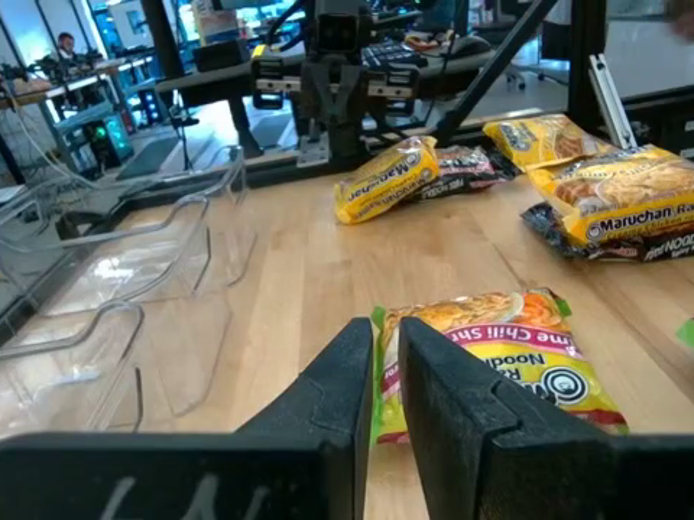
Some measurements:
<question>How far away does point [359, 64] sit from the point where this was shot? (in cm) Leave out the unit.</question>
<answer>51.2</answer>
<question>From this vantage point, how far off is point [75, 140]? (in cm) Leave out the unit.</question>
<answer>417.5</answer>
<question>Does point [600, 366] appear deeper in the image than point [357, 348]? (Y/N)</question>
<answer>Y</answer>
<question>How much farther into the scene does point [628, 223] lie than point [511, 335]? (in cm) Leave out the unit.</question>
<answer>8.7</answer>
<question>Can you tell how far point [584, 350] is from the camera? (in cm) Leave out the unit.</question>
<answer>30.3</answer>
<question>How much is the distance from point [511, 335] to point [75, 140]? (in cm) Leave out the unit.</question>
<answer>478.8</answer>
